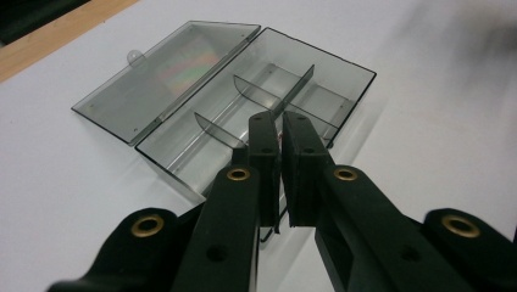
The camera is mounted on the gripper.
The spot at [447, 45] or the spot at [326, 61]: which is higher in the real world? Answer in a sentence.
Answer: It's the spot at [326, 61].
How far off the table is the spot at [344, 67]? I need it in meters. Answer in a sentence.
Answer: Its height is 0.039m.
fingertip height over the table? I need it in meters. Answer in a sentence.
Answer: The tips are 0.129m up.
